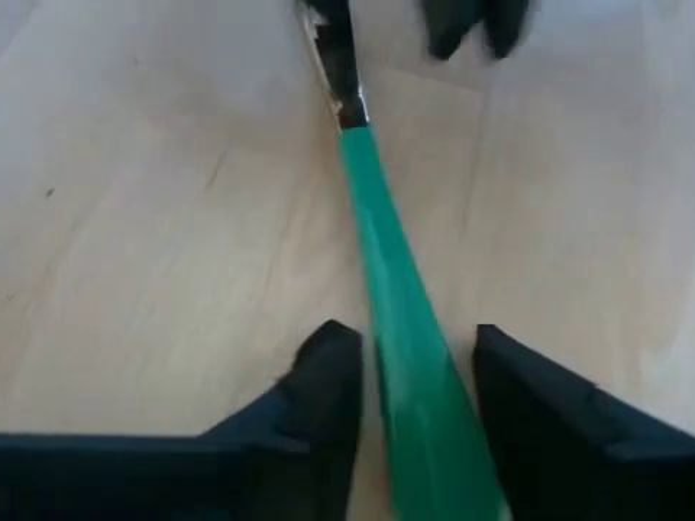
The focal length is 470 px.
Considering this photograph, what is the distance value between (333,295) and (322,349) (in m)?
0.013

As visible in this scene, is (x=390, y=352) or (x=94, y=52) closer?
(x=390, y=352)

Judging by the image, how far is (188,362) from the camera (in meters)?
0.093

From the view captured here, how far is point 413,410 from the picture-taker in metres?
0.086

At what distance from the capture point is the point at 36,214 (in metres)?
0.105

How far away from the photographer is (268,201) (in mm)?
107

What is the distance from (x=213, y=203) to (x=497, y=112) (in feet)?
0.249

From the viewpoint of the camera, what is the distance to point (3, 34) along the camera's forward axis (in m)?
0.125

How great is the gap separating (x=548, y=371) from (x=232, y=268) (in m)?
0.065

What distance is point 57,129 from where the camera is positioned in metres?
0.115

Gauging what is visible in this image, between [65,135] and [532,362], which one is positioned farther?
[65,135]

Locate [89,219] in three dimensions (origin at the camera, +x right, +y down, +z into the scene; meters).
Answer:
(-0.057, -0.009, 0.105)

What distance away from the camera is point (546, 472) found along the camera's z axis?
0.221 ft

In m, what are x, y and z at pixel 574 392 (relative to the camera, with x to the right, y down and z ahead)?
(0.034, 0.020, 0.069)

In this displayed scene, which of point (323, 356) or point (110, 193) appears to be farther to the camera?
point (110, 193)

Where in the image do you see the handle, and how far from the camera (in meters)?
(400, 363), 0.089 meters

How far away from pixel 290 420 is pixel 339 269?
1.67 inches

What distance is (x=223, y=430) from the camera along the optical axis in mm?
61
